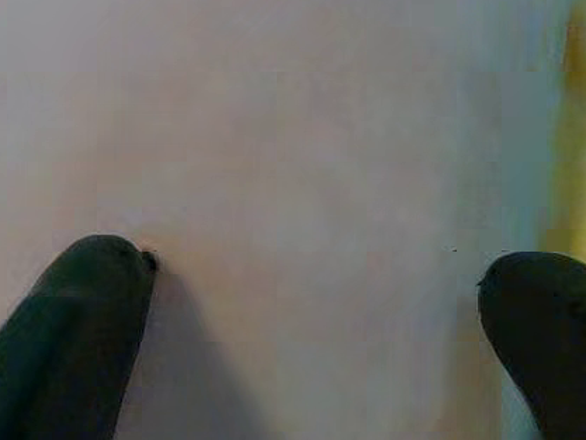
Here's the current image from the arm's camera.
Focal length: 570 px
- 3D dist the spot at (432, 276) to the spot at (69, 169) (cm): 7.7
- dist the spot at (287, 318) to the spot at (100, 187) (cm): 4.6
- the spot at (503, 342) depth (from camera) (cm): 9.6
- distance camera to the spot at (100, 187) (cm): 11.4
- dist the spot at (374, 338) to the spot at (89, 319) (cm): 5.2
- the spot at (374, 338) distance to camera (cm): 10.3
